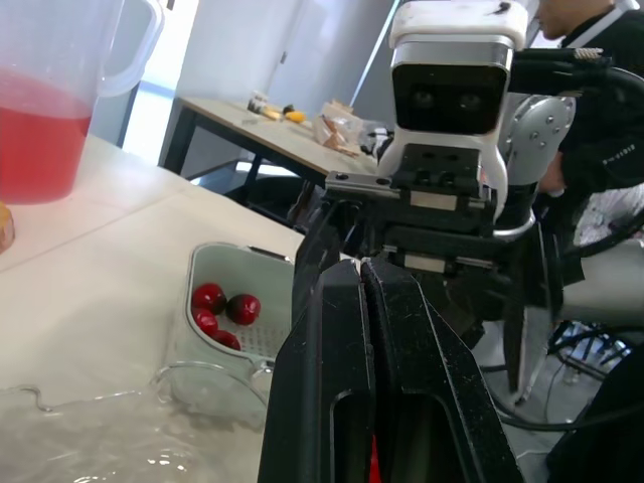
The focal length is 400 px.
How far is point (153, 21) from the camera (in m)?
0.46
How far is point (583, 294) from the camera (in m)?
0.31
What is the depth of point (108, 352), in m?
0.30
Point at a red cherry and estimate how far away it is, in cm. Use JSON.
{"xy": [243, 309], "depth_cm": 36.9}
